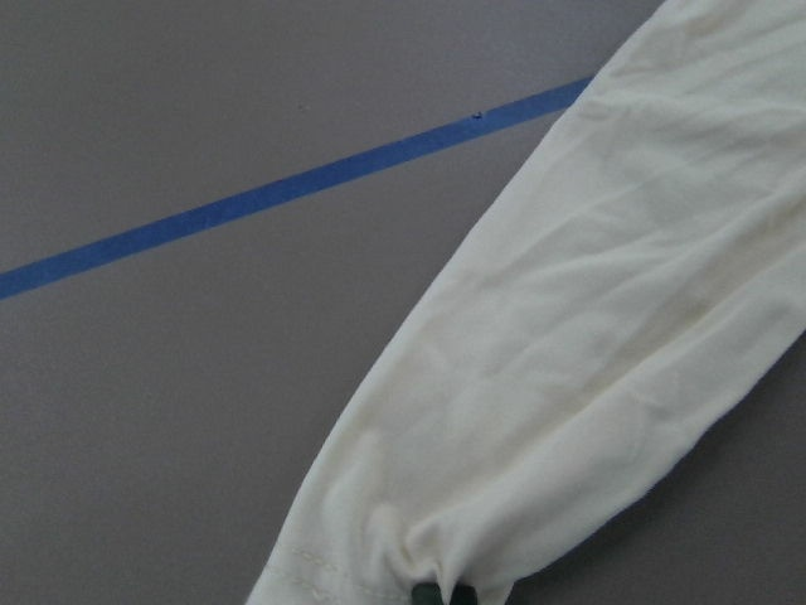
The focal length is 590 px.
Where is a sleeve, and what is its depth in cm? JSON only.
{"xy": [622, 295], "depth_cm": 19.2}
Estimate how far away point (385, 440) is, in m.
0.175
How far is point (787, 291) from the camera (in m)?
0.188
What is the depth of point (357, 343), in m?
0.191
